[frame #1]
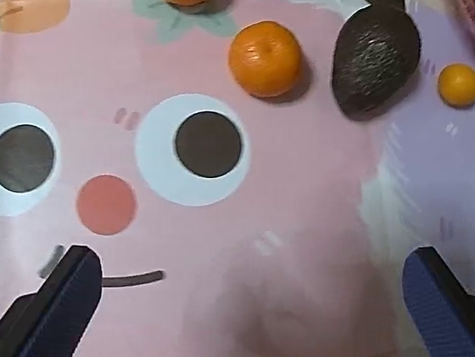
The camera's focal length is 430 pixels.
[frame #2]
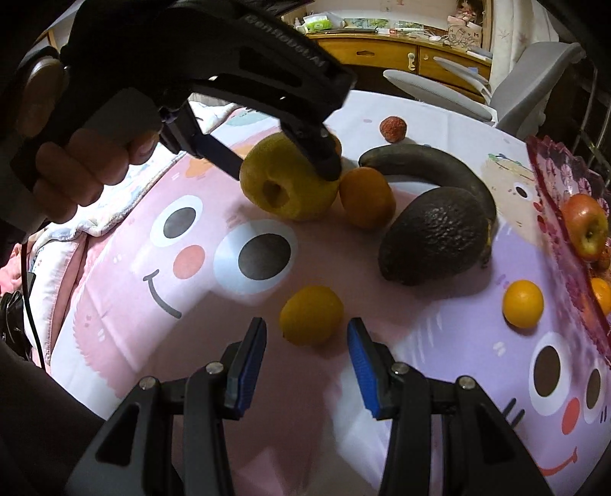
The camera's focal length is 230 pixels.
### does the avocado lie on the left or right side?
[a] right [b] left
[a] right

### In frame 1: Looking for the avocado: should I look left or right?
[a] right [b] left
[a] right

